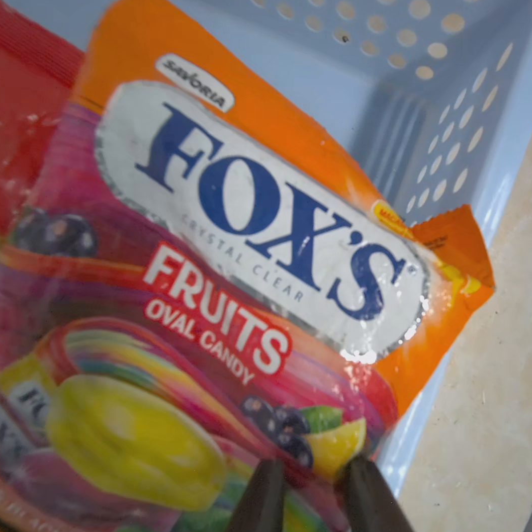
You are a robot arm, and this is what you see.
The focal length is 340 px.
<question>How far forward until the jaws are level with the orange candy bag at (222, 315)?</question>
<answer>0.3 inches.</answer>
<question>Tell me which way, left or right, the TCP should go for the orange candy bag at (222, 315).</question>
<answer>Left.</answer>
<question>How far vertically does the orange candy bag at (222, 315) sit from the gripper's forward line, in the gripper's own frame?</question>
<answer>1.7 inches up.</answer>
